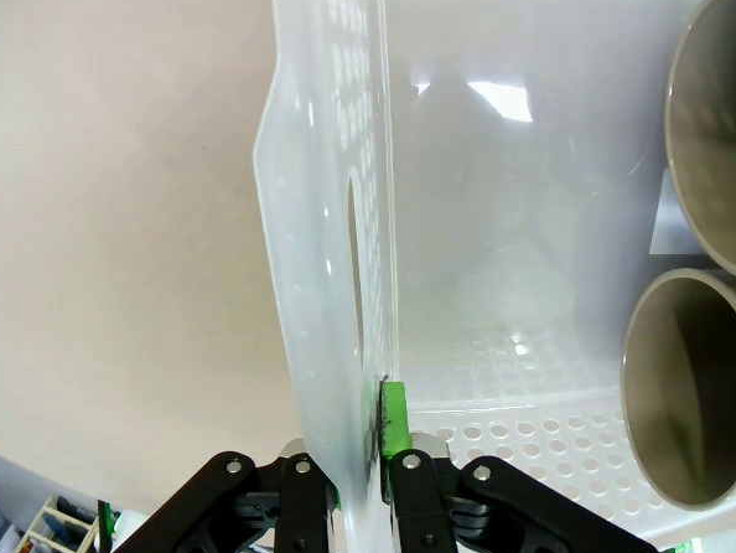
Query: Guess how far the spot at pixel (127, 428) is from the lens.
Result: 266 millimetres
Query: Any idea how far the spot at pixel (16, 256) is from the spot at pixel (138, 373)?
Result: 104 millimetres
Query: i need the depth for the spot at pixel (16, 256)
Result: 208 millimetres
